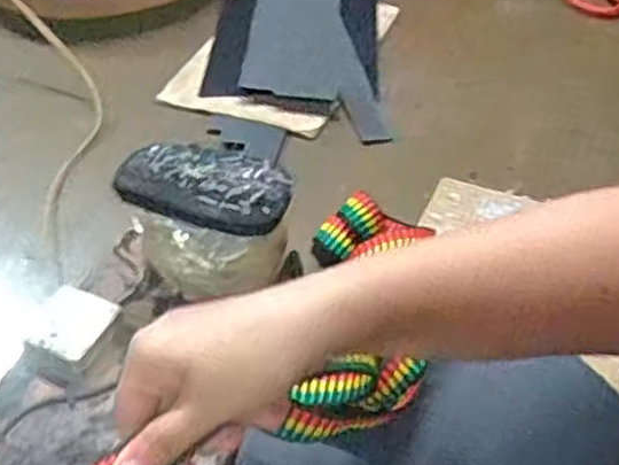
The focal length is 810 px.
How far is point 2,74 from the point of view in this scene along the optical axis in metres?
0.755

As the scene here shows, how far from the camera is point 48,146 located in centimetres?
67.7

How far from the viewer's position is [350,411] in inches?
17.60

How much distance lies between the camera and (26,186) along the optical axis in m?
0.643

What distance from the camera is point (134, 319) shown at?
0.505 metres

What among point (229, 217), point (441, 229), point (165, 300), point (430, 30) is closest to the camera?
point (229, 217)

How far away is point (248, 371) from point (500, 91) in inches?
26.60

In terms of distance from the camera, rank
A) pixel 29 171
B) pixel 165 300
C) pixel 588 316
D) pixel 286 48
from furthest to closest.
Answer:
pixel 286 48
pixel 29 171
pixel 165 300
pixel 588 316

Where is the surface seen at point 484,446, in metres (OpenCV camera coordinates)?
(0.095, 0.116, 0.447)

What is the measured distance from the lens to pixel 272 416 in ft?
1.219

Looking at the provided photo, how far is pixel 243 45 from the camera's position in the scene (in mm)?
793

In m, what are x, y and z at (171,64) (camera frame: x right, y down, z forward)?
(-0.131, -0.158, 0.764)

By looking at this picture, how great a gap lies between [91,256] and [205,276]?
13.3 centimetres

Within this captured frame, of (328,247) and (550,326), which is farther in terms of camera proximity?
(328,247)

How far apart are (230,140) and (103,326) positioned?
9.76 inches

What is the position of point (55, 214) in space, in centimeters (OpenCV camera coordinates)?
(-19.5, -1.4, 62.0)

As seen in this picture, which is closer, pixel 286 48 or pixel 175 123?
pixel 175 123

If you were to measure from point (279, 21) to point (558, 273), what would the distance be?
20.10 inches

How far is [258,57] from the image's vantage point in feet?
2.577

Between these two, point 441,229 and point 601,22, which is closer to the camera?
point 441,229

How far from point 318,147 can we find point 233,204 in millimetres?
254

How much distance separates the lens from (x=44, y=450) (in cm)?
44.6

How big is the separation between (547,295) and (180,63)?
49.8cm
